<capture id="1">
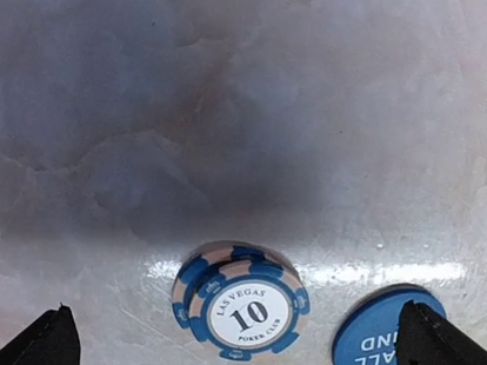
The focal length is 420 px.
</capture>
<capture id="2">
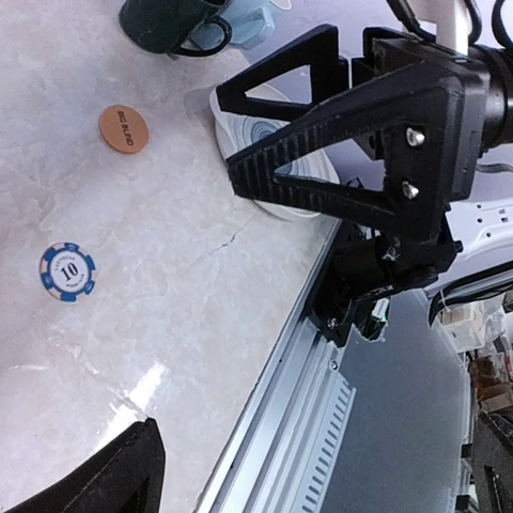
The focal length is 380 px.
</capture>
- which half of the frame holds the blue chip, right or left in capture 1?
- right
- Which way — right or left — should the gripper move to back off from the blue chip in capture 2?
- right
